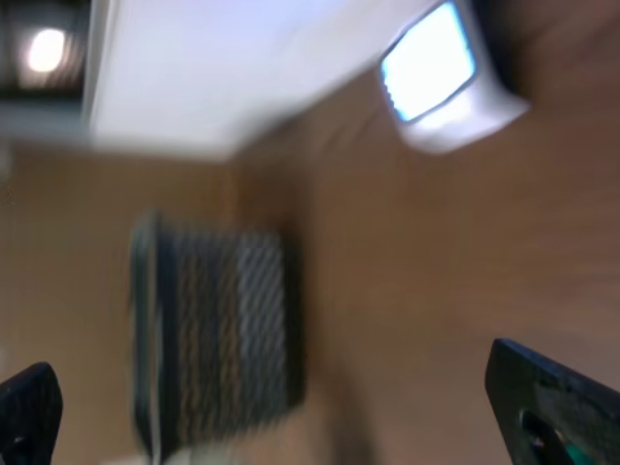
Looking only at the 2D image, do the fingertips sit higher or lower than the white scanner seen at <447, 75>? lower
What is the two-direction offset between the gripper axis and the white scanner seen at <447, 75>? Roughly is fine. right 0.17m / up 0.04m
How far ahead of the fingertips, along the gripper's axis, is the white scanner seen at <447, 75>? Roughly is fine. 0.34m
